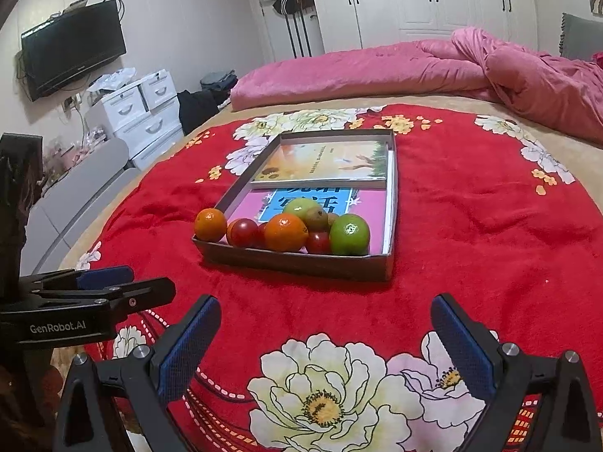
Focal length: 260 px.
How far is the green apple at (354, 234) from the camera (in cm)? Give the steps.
Actual size: about 3.8 cm
Opposite edges: (329, 234), (369, 234)
Size in the image = 369 - 329 = 40 px
Distance = focal length * actual size / size in the image = 260 * 3.8 / 40 = 24.7 cm
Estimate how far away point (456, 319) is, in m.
0.084
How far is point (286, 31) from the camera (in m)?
2.667
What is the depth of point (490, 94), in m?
0.613
